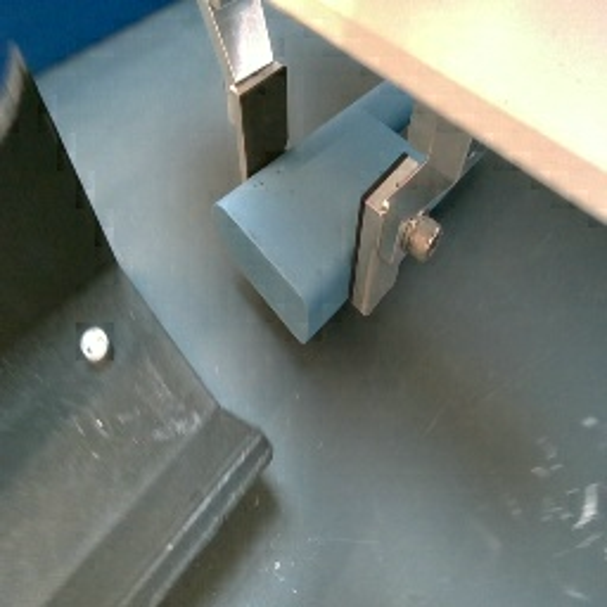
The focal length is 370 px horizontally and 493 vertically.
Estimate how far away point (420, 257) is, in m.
0.11
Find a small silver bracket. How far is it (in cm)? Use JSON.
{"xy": [394, 221], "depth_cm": 10.8}
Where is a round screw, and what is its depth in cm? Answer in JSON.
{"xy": [93, 344], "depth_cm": 13.6}
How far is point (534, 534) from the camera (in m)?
0.12
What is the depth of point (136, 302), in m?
0.15
